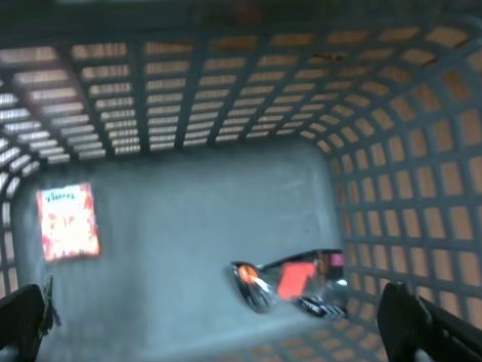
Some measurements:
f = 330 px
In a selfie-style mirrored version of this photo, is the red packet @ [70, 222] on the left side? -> No
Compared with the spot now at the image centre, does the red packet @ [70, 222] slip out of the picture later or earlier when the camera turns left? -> Later
